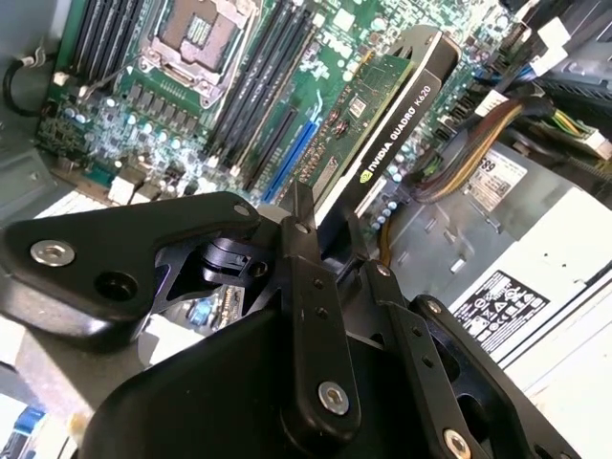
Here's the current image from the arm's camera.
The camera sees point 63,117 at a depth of 33.1 centimeters.
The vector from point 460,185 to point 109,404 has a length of 27.4 centimeters.
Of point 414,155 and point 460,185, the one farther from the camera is point 414,155.
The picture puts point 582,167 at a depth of 27.7 centimeters.
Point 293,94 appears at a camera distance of 32.4 centimeters.
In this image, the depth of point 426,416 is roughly 6.8 centimeters.
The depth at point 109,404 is 5.4 centimeters.
